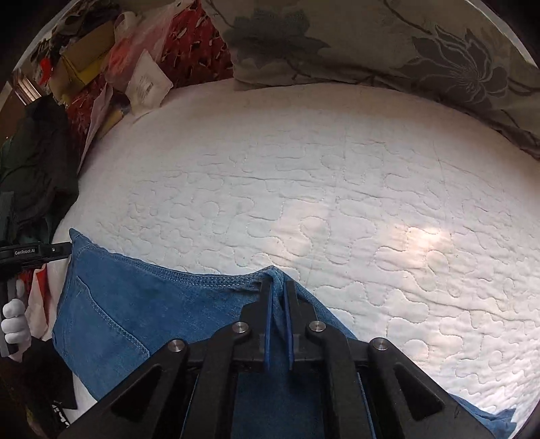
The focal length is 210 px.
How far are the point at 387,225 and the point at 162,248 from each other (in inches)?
7.69

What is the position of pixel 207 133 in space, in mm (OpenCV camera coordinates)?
(-88, -126, 236)

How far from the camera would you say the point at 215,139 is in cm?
22.5

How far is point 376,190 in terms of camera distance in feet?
0.482

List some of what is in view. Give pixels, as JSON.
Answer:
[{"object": "pants", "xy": [135, 311]}]

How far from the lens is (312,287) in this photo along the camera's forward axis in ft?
0.427

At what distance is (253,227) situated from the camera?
160 mm

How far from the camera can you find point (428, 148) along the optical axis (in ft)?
0.503

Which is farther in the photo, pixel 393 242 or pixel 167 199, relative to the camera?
pixel 167 199

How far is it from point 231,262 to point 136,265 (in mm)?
93

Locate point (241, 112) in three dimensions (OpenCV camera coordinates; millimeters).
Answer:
(-45, -156, 239)

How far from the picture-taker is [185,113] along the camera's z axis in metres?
0.289

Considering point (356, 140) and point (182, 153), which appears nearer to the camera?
point (356, 140)

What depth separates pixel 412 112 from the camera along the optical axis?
7.07 inches

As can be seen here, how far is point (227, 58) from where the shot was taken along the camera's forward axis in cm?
31.9

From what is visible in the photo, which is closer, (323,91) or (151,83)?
(323,91)

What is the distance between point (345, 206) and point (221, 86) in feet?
1.141

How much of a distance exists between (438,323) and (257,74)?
371mm
